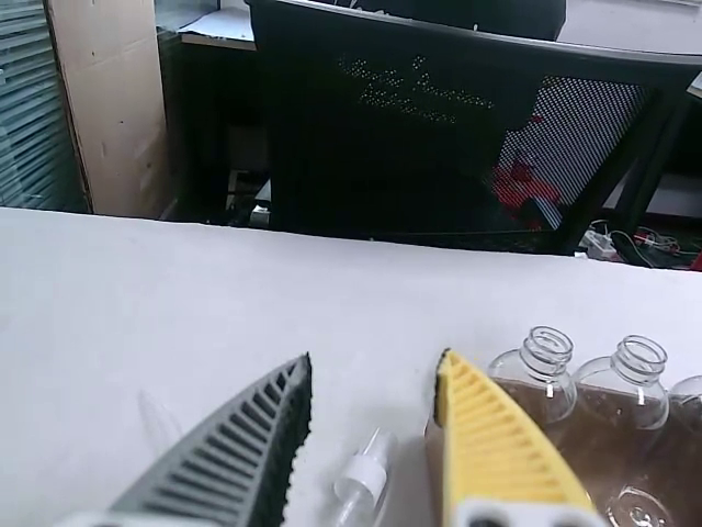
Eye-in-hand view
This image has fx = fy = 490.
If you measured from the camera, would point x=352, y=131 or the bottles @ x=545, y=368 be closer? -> Of point x=352, y=131 and the bottles @ x=545, y=368, the camera is closer to the bottles @ x=545, y=368.
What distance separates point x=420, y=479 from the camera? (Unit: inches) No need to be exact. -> From where the picture was taken, point x=420, y=479 is about 11 in away.
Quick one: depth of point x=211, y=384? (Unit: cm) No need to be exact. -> Along the camera's viewing axis, point x=211, y=384 is 32 cm out.
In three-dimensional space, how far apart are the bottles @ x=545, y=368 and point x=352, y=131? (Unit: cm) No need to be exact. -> The distance of the bottles @ x=545, y=368 from point x=352, y=131 is about 44 cm.
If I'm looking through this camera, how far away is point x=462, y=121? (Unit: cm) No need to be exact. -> Point x=462, y=121 appears at a camera distance of 57 cm.
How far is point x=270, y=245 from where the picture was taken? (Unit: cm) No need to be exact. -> The z-distance from the camera to point x=270, y=245 is 47 cm.
